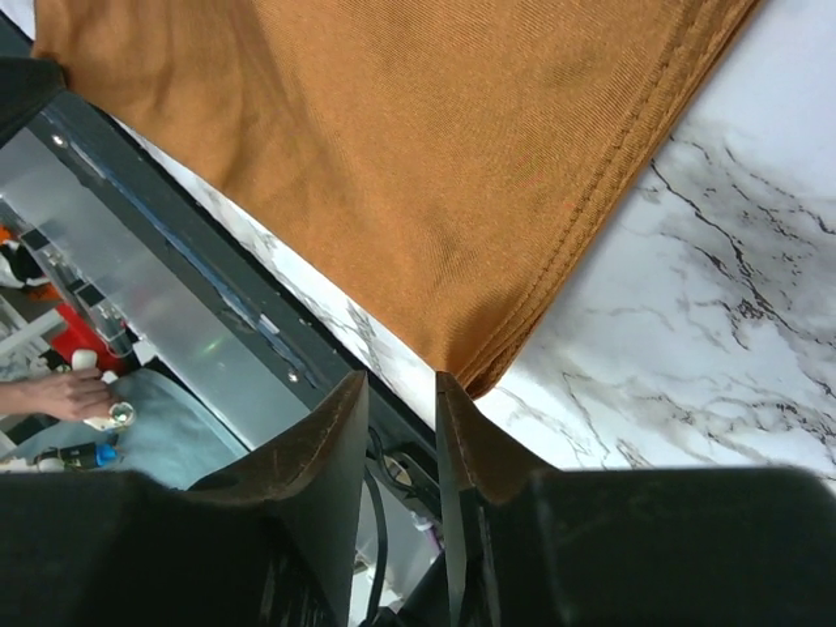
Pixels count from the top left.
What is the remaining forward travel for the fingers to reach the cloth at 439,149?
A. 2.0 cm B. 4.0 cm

B

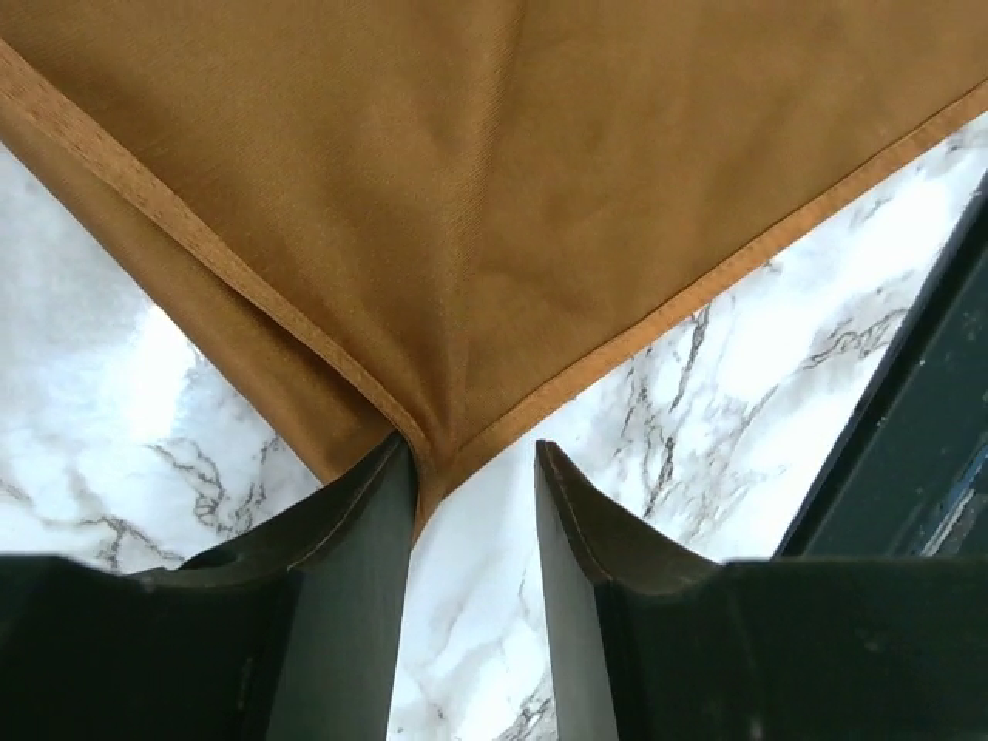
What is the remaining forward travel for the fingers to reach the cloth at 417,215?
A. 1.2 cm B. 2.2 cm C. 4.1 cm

C

